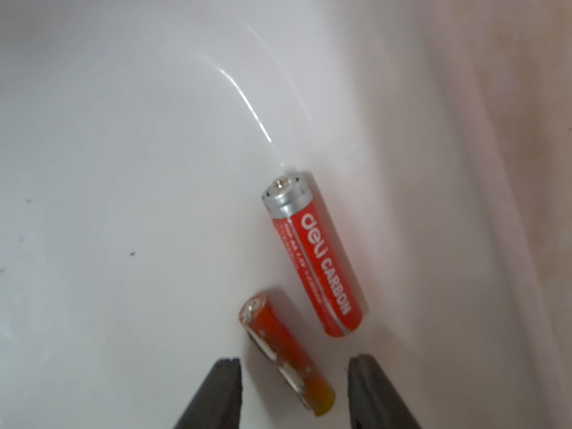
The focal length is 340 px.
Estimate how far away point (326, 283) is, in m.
0.100
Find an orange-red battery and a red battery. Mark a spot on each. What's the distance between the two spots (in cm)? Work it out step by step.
Orange-red battery: at (275, 339), depth ≈ 10.5 cm
Red battery: at (315, 260), depth ≈ 9.9 cm
Gap in the image plane ≈ 2.7 cm
Depth gap = 10.5 - 9.9 = 0.6 cm
Total distance = √(gap in the image plane² + depth gap²) = √(2.7² + 0.6²) = 2.8 cm
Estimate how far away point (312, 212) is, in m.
0.099
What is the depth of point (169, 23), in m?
0.090
